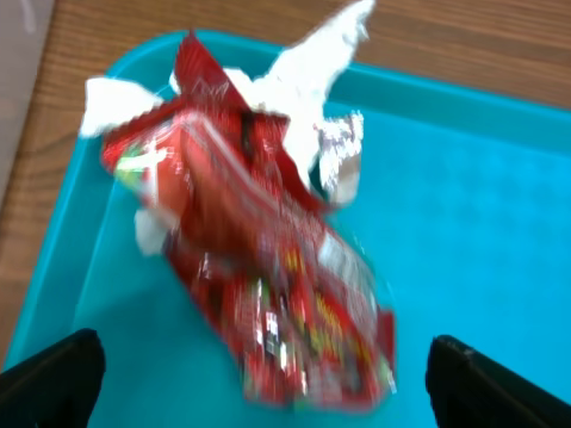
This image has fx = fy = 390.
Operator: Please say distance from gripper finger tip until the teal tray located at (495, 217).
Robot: About 14.4 centimetres.
